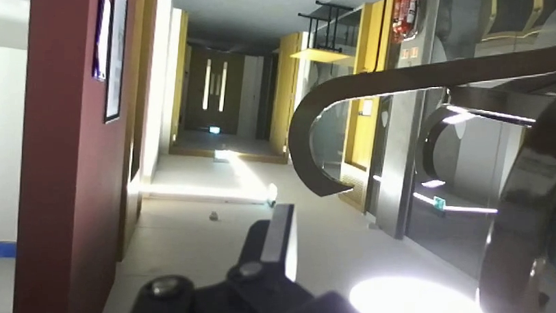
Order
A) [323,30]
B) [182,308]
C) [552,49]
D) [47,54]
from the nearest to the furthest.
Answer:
[182,308] < [552,49] < [47,54] < [323,30]

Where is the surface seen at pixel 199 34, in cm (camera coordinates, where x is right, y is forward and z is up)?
(-117.5, 784.2, 186.8)

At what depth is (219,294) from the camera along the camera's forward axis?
113mm

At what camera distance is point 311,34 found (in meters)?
7.41

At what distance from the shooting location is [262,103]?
26.285 feet

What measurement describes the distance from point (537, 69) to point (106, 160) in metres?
2.59

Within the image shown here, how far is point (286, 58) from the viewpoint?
7.80 m

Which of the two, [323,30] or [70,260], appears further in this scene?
[323,30]

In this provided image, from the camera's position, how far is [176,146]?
25.827 ft

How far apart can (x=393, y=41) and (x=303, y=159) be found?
5.62 m

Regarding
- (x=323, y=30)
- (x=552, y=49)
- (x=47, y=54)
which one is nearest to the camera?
(x=552, y=49)

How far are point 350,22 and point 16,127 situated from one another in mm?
5462

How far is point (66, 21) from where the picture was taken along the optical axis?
183.9 centimetres

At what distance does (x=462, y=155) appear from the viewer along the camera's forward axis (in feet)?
15.81

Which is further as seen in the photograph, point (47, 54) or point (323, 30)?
point (323, 30)

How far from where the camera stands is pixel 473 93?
355 mm

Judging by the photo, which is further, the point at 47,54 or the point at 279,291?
the point at 47,54

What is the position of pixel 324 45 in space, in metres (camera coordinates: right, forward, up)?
(0.708, 7.345, 1.646)

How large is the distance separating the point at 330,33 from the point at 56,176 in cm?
586.0

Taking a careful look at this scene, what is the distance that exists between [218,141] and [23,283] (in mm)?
6117

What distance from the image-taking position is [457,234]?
4.64 m

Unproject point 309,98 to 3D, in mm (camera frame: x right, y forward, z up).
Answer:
(25, 385, 45)

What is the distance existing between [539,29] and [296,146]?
415.9cm
